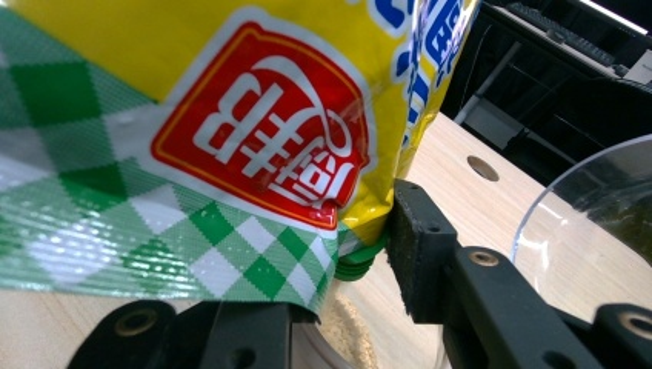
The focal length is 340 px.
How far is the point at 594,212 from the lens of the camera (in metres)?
0.108

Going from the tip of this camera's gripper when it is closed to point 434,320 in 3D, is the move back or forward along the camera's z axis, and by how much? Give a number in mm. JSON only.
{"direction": "back", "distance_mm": 29}

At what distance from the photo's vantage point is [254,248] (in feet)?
0.198

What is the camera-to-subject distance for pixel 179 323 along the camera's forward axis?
63 millimetres

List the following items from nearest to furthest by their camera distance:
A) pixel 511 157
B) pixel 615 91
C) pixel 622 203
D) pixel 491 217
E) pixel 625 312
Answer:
1. pixel 625 312
2. pixel 622 203
3. pixel 491 217
4. pixel 615 91
5. pixel 511 157

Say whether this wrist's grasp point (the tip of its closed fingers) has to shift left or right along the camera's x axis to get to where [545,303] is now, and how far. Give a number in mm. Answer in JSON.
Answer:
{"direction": "right", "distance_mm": 31}

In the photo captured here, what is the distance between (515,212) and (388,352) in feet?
0.916

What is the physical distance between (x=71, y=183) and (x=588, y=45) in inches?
65.67

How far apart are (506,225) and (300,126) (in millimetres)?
374

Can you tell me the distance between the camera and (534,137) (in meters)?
1.099

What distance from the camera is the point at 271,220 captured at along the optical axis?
65 mm

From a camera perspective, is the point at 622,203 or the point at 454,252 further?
the point at 622,203

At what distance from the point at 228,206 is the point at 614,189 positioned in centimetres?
13.3

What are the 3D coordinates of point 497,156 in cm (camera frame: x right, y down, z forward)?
(25.9, -4.2, 50.2)

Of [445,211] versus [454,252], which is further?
[445,211]

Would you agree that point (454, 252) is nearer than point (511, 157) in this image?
Yes

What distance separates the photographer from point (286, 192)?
0.220 feet

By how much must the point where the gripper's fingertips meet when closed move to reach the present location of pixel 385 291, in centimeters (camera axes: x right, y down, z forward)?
(3.4, 7.0, 12.5)

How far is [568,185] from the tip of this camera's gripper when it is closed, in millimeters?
82

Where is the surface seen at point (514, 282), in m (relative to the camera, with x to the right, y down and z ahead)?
(0.037, 0.019, 0.065)

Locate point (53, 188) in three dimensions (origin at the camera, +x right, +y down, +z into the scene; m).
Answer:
(-0.034, 0.001, 0.042)

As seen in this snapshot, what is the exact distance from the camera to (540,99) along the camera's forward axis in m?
1.696

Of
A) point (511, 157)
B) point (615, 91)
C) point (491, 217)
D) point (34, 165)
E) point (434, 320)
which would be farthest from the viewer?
point (511, 157)

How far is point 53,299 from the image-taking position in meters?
0.156

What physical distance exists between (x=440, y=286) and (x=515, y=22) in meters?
1.401

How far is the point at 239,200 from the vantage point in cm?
6.1

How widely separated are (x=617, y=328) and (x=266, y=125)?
0.070 metres
